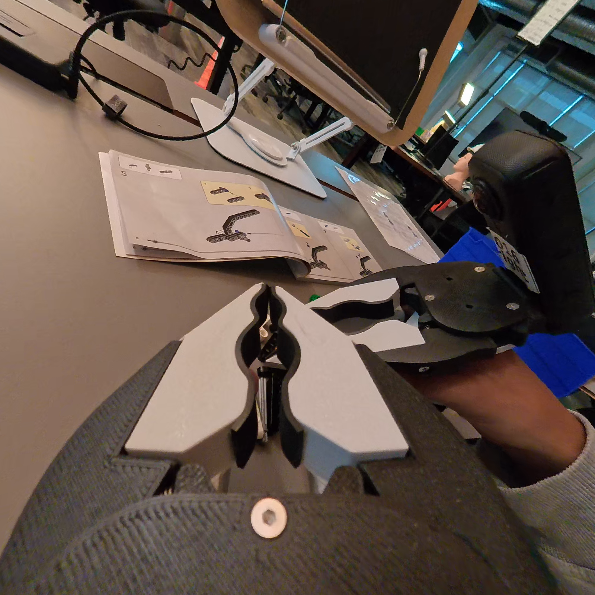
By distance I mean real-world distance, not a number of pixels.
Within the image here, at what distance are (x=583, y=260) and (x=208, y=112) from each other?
0.495 metres

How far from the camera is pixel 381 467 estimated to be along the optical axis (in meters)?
0.062

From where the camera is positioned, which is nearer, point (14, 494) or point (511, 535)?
point (511, 535)

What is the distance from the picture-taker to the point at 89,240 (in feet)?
0.628

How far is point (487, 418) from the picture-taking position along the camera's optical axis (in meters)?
0.200

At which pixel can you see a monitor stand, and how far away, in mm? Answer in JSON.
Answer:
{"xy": [256, 142], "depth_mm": 482}

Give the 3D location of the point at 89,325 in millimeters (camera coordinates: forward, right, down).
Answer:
(156, -116, 15)

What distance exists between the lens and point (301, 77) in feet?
1.200

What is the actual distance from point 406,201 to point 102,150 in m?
3.218

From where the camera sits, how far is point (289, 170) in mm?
516

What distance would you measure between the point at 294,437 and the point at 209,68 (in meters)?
3.051

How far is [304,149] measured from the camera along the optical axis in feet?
1.775

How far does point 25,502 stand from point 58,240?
145mm

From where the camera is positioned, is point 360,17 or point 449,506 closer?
point 449,506

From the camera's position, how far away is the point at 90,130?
0.269 metres

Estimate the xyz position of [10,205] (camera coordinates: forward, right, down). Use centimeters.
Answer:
(17.2, -17.7, -5.6)

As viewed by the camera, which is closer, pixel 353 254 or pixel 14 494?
pixel 14 494

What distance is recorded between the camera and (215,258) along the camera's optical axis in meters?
0.243

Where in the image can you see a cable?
(176, 138)
